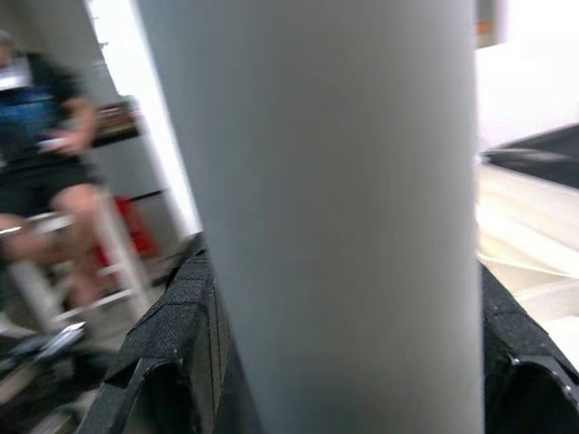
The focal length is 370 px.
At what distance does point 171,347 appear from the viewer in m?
0.062

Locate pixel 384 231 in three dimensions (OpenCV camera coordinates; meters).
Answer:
(0.013, 0.003, 0.052)

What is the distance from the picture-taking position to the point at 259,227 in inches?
2.13

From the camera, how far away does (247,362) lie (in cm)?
6.4

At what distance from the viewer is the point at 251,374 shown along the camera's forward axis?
65 millimetres

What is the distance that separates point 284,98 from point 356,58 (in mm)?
10

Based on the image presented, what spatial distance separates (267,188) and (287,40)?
0.76 inches

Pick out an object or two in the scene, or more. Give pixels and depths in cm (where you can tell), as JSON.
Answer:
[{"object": "tube", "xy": [345, 217], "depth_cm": 5.1}, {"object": "person", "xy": [44, 136]}]

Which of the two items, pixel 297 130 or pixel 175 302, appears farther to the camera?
pixel 175 302

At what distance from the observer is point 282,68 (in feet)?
0.152

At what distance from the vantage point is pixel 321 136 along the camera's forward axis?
1.89 inches

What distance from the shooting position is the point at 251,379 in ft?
0.214

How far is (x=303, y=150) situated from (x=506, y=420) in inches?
2.35

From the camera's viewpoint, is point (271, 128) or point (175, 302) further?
point (175, 302)

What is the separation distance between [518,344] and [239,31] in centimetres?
6.6

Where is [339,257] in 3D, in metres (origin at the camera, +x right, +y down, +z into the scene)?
(0.007, 0.006, 0.053)

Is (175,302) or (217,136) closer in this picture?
(217,136)

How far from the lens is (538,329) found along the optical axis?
0.216 feet
